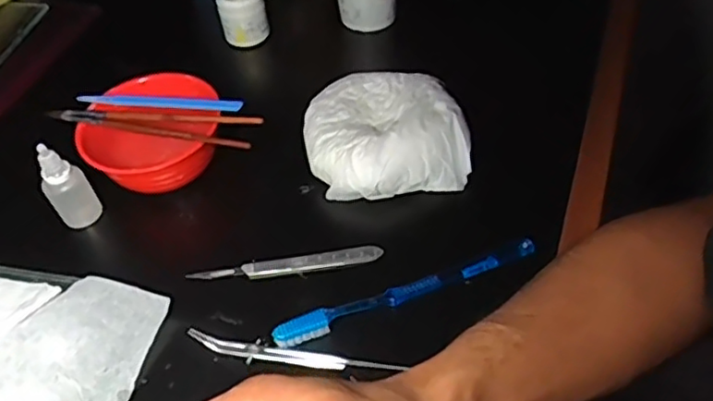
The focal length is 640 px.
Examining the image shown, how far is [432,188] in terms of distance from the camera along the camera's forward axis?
1.618 ft

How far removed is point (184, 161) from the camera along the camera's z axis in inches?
19.33

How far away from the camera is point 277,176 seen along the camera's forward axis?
51.3 cm

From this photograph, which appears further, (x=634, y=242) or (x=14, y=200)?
(x=14, y=200)

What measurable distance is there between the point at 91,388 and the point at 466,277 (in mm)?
254

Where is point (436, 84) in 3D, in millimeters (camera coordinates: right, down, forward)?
(65, -94, 522)

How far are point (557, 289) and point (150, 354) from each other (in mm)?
260

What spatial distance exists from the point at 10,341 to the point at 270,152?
0.222 m

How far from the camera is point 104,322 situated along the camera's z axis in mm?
425

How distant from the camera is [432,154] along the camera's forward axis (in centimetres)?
48.6

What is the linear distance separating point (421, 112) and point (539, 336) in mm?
223

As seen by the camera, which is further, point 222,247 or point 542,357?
point 222,247

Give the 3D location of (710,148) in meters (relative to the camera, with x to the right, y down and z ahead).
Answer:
(0.665, -0.098, 1.210)

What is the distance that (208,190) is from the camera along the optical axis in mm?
511

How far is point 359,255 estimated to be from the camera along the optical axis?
1.526 ft

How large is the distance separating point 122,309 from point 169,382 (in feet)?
0.199

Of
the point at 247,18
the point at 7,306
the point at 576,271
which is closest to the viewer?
the point at 576,271

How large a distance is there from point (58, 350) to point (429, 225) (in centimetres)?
30.4

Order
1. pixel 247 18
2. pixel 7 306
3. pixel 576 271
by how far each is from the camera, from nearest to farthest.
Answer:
pixel 576 271, pixel 7 306, pixel 247 18

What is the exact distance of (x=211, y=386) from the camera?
40.5 centimetres

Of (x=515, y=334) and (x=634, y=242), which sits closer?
(x=515, y=334)

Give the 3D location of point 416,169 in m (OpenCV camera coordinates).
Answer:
(0.045, -0.023, 0.484)

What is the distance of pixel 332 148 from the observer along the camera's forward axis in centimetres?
48.8
